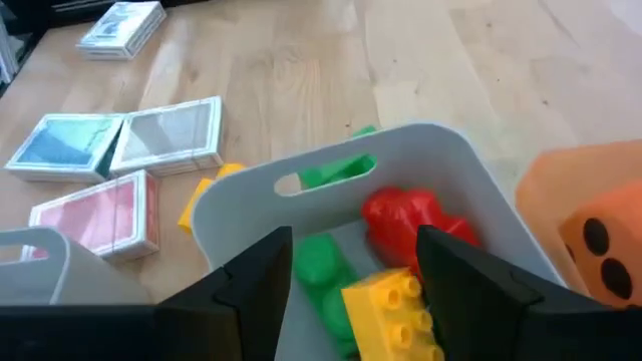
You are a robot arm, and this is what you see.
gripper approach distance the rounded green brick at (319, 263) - 5.5 centimeters
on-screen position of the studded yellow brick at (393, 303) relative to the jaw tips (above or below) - below
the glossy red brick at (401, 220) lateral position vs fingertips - 2.7 centimeters right
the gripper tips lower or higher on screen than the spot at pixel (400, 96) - lower
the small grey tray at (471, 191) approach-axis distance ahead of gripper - 4.8 centimeters
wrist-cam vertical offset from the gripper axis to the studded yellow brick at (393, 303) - 4.2 centimeters down
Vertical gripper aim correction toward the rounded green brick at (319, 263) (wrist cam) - down
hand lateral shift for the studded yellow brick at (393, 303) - 2.0 centimeters right
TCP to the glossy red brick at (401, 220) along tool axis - 4.2 centimeters
